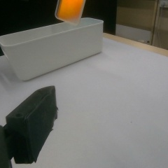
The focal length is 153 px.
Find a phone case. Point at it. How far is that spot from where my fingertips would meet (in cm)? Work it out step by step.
Where the fingertips would meet: at (112, 92), depth: about 11.2 cm
Phone case: at (71, 10), depth: about 39.9 cm
Forward = object depth - fingertip depth = 39.9 - 11.2 = 28.7 cm
Right of the fingertips: about -8.6 cm
Down from the fingertips: about -20.1 cm
Distance = sqrt(forward^2 + right^2 + down^2) = sqrt(28.7^2 + (-8.6)^2 + (-20.1)^2) = 36.1 cm
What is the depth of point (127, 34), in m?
2.016
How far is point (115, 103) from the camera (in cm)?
29.5
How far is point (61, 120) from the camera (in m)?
0.265
